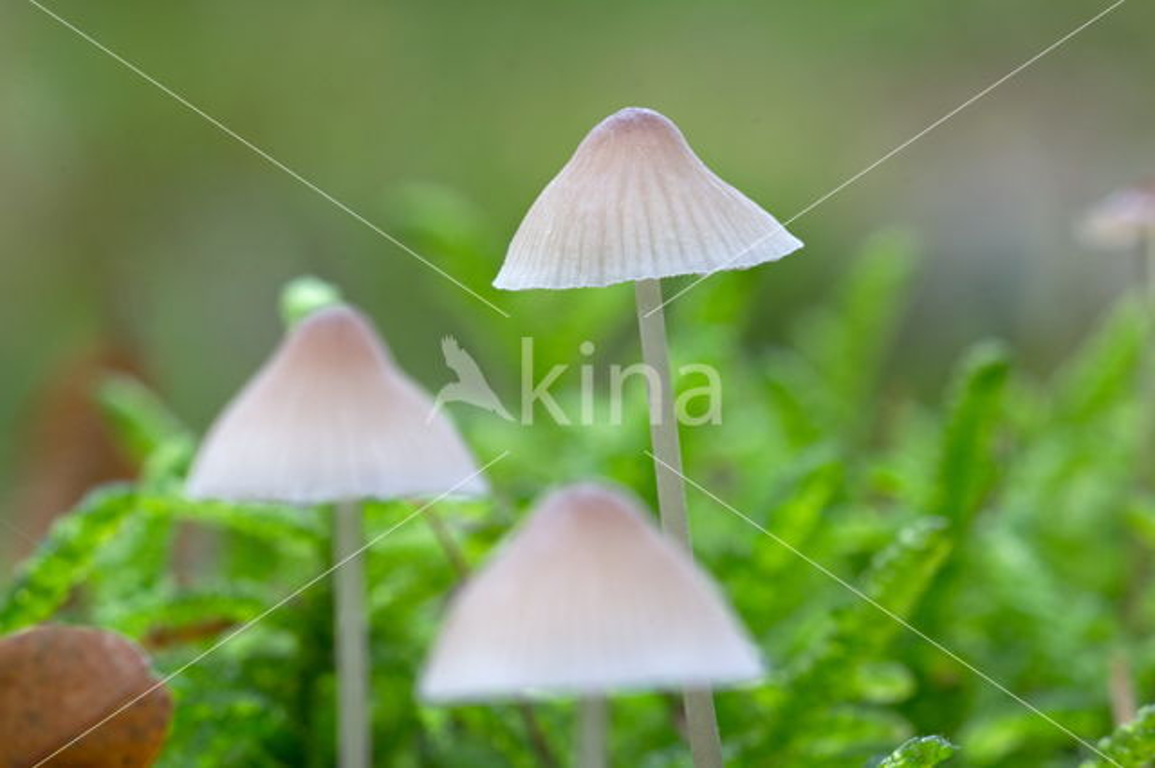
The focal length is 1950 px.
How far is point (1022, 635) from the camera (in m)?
0.154
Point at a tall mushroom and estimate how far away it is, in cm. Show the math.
Pixel: (646, 244)
Edge pixels: (625, 114), (711, 763)
Size in pixels = sqrt((711 - 625)**2 + (763 - 114)**2) = 655 px
Physical size ~ 3.3 cm
Distance from the camera = focal length * physical size / size in pixels = 1950 * 3.3 / 655 = 9.8 cm
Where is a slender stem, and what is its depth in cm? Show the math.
Pixel: (661, 410)
Edge pixels: (646, 280), (675, 539)
Size in pixels = sqrt((675 - 646)**2 + (539 - 280)**2) = 261 px
Physical size ~ 1.4 cm
Distance from the camera = focal length * physical size / size in pixels = 1950 * 1.4 / 261 = 10.5 cm
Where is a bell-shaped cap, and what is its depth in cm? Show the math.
Pixel: (587, 612)
Edge pixels: (443, 626), (724, 601)
Size in pixels = sqrt((724 - 443)**2 + (626 - 601)**2) = 282 px
Physical size ~ 1.2 cm
Distance from the camera = focal length * physical size / size in pixels = 1950 * 1.2 / 282 = 8.3 cm
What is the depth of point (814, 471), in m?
0.145
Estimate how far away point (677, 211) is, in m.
0.097
